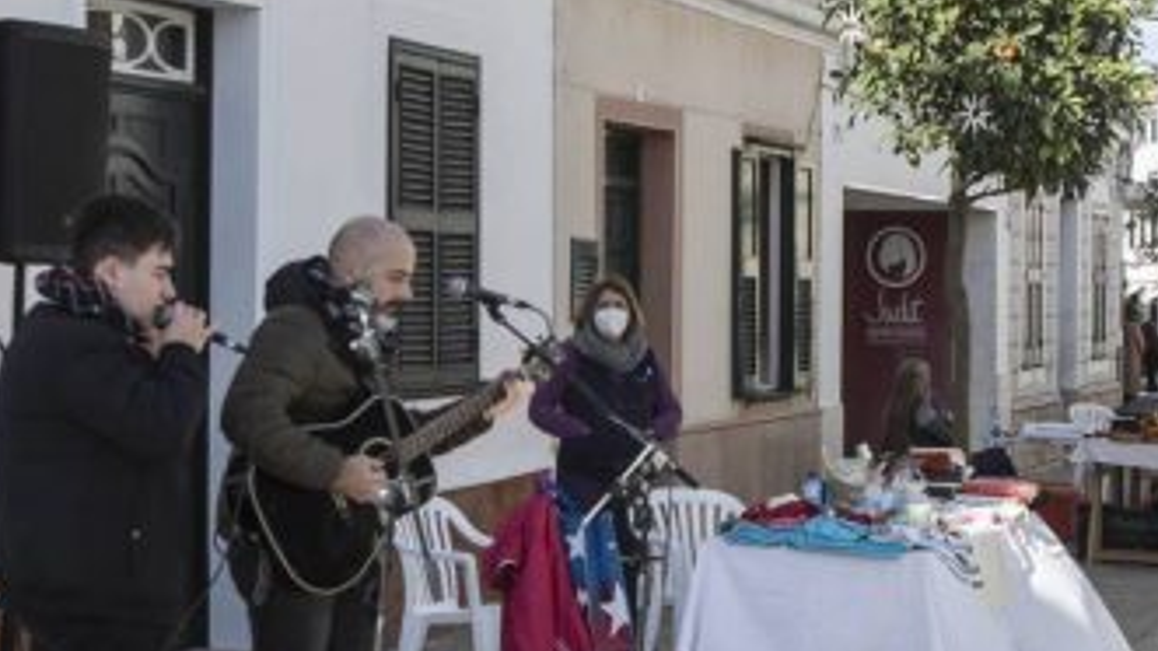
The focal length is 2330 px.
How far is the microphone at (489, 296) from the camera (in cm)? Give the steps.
Edge pixels: (447, 277), (535, 309)
Actual span parallel to the image plane ≈ 21.7 cm
Span in pixels = sqrt((535 - 447)^2 + (309 - 277)^2) = 94 px
Distance from the camera = focal length * actual span / span in pixels = 2330 * 21.7 / 94 = 537.9 cm
